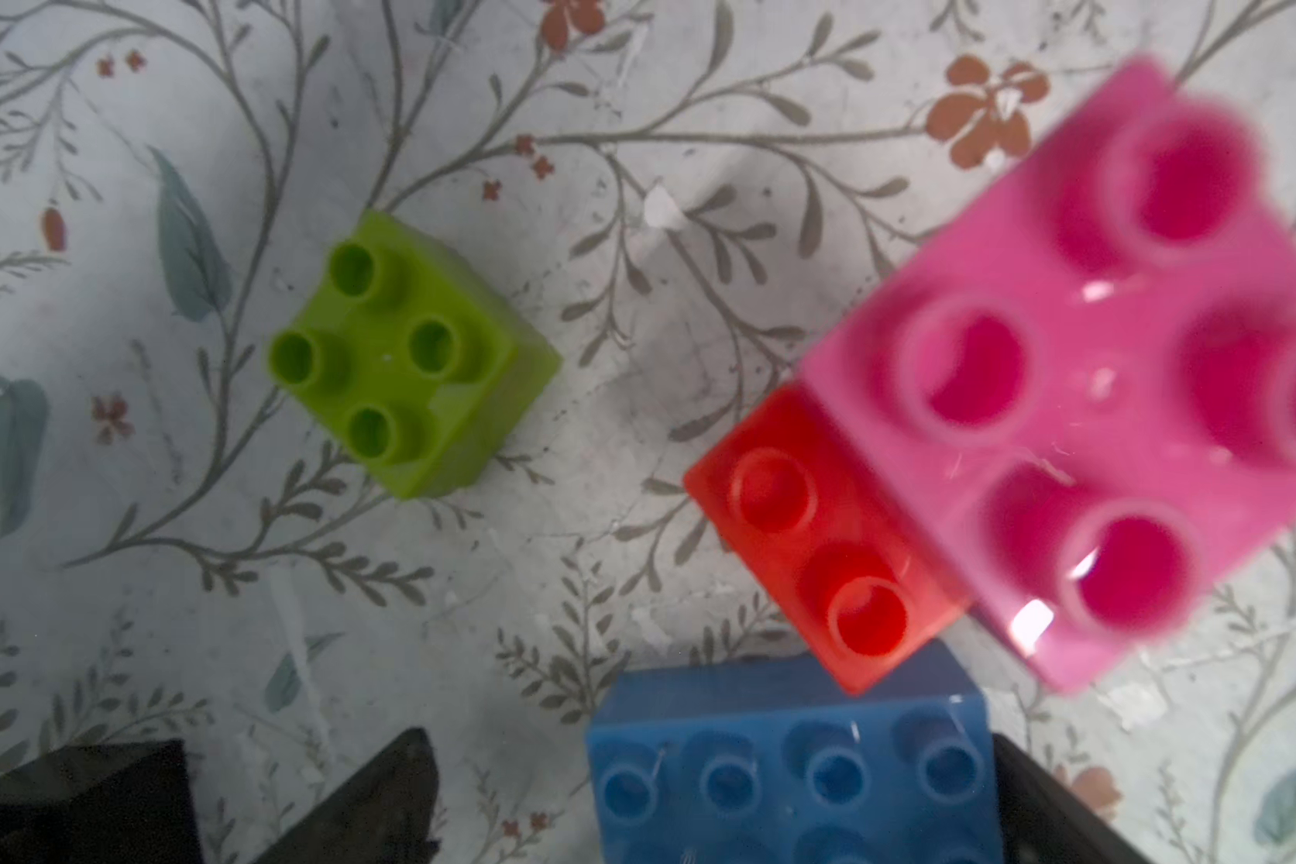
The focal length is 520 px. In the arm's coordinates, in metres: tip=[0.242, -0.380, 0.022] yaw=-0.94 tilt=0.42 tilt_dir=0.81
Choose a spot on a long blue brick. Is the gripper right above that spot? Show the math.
Long blue brick: pixel (795, 796)
Where the gripper would land: (717, 759)
Offset right in the image ≈ 0.013 m
Offset up in the image ≈ 0.003 m
Image right, in the arm's axes = (cos(yaw), sin(yaw)) = (cos(-0.94), sin(-0.94)) = (0.590, -0.808)
Image up, in the arm's axes = (-sin(yaw), cos(yaw)) = (0.808, 0.590)
Move = offset right * image right + offset up * image up = 0.013 * (0.590, -0.808) + 0.003 * (0.808, 0.590) = (0.010, -0.009) m
New position = tip + move = (0.242, -0.380) + (0.010, -0.009) = (0.252, -0.389) m
Distance to move = sqrt(0.010^2 + (-0.009)^2) = 0.013 m
Lined up (within 0.02 m)? 0.013 < 0.02, so yes
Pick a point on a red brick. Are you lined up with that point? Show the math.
Red brick: pixel (810, 555)
Where the gripper would land: (717, 759)
Offset right in the image ≈ 0.013 m
Offset up in the image ≈ 0.042 m
Image right, in the arm's axes = (cos(yaw), sin(yaw)) = (cos(-0.94), sin(-0.94)) = (0.590, -0.808)
Image up, in the arm's axes = (-sin(yaw), cos(yaw)) = (0.808, 0.590)
Move = offset right * image right + offset up * image up = 0.013 * (0.590, -0.808) + 0.042 * (0.808, 0.590) = (0.042, 0.014) m
New position = tip + move = (0.242, -0.380) + (0.042, 0.014) = (0.284, -0.366) m
Distance to move = sqrt(0.042^2 + 0.014^2) = 0.044 m
Lined up (within 0.02 m)? 0.044 >= 0.02, so no
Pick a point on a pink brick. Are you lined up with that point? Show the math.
Pink brick: pixel (1116, 378)
Where the gripper would land: (717, 759)
Offset right in the image ≈ 0.033 m
Offset up in the image ≈ 0.059 m
Image right, in the arm's axes = (cos(yaw), sin(yaw)) = (cos(-0.94), sin(-0.94)) = (0.590, -0.808)
Image up, in the arm's axes = (-sin(yaw), cos(yaw)) = (0.808, 0.590)
Move = offset right * image right + offset up * image up = 0.033 * (0.590, -0.808) + 0.059 * (0.808, 0.590) = (0.067, 0.008) m
New position = tip + move = (0.242, -0.380) + (0.067, 0.008) = (0.309, -0.372) m
Distance to move = sqrt(0.067^2 + 0.008^2) = 0.067 m
Lined up (within 0.02 m)? 0.067 >= 0.02, so no
